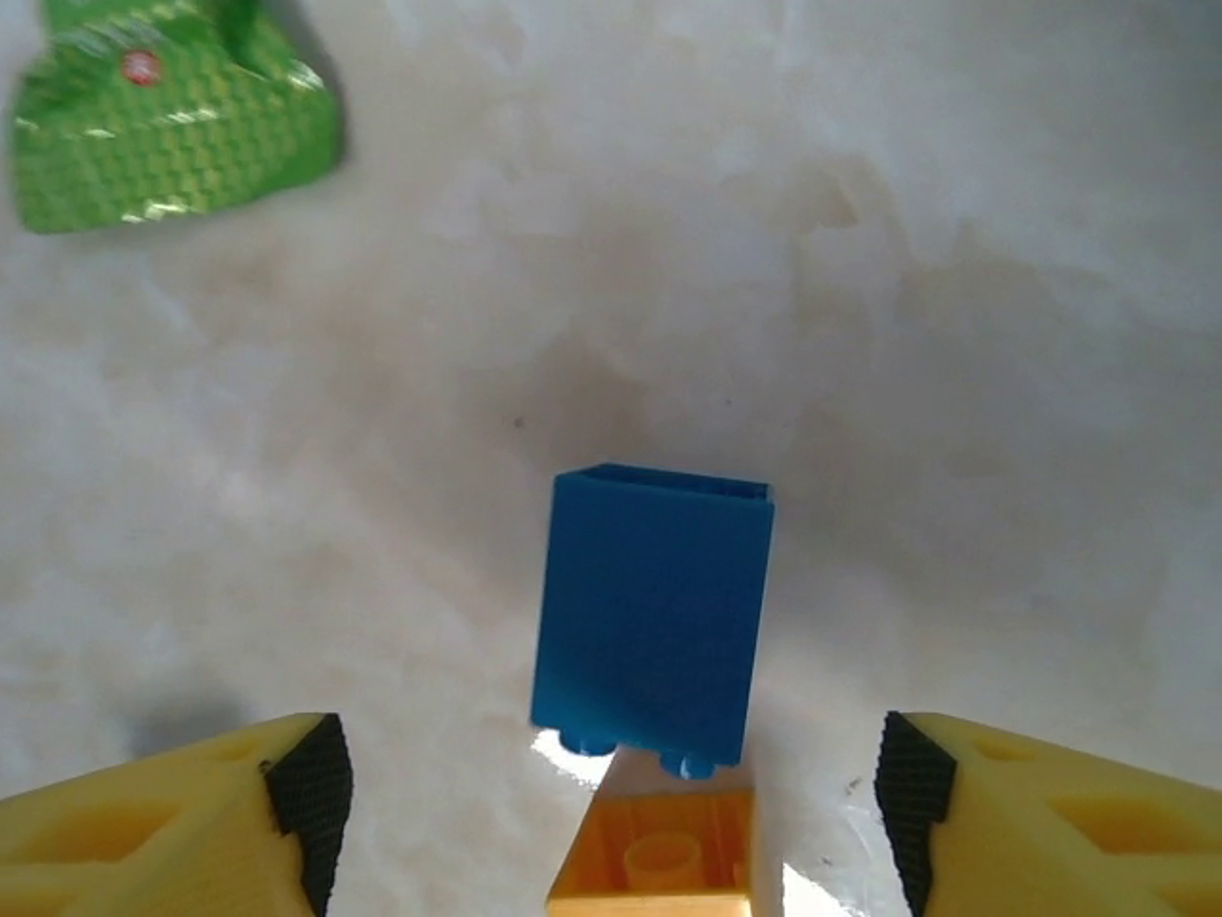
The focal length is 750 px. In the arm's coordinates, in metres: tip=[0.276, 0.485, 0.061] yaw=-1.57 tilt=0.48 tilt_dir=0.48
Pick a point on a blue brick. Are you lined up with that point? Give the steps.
Blue brick: at (657, 616)
Going straight down, the gripper lands at: (640, 709)
Error right in the image ≈ 0.002 m
Error up in the image ≈ 0.014 m
Image right, in the arm's axes = (cos(yaw), sin(yaw)) = (cos(-1.57), sin(-1.57)) = (0.001, -1.000)
Image up, in the arm's axes = (-sin(yaw), cos(yaw)) = (1.000, 0.001)
Move = error right × image right + error up × image up = 0.002 × (0.001, -1.000) + 0.014 × (1.000, 0.001) = (0.014, -0.002) m
Goal = tip + move = (0.276, 0.485) + (0.014, -0.002) = (0.290, 0.483) m
Length of the move = √(0.014² + (-0.002)²) = 0.014 m
Lined up (within 0.02 m)? 0.014 < 0.02, so yes
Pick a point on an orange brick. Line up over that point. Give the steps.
Orange brick: at (659, 860)
Going straight down, the gripper lands at: (640, 709)
Error right in the image ≈ 0.001 m
Error up in the image ≈ -0.029 m
Image right, in the arm's axes = (cos(yaw), sin(yaw)) = (cos(-1.57), sin(-1.57)) = (0.001, -1.000)
Image up, in the arm's axes = (-sin(yaw), cos(yaw)) = (1.000, 0.001)
Move = error right × image right + error up × image up = 0.001 × (0.001, -1.000) + (-0.029) × (1.000, 0.001) = (-0.029, -0.001) m
Goal = tip + move = (0.276, 0.485) + (-0.029, -0.001) = (0.247, 0.484) m
Length of the move = √((-0.029)² + (-0.001)²) = 0.029 m
Lined up before the move (within 0.02 m)? 0.029 ≥ 0.02, so no
